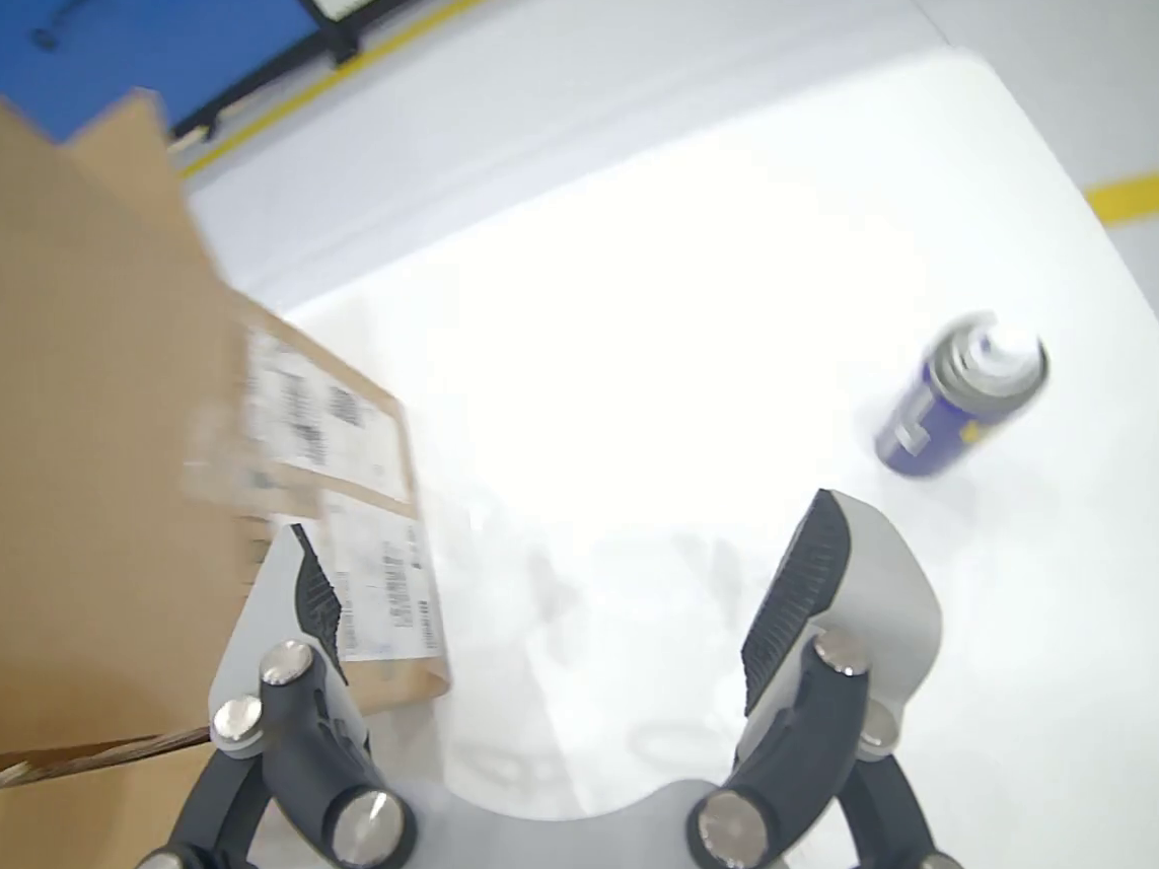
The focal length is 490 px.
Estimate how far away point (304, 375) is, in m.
0.306
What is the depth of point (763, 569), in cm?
28.8
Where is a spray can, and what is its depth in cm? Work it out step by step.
Pixel: (953, 407)
Edges: (920, 368), (994, 427)
Size in the image = √((994 - 920)² + (427 - 368)²) = 95 px
Actual size ≈ 3.7 cm
Depth = focal length · actual size / size in the image = 490 · 3.7 / 95 = 19.1 cm
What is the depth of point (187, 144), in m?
2.077
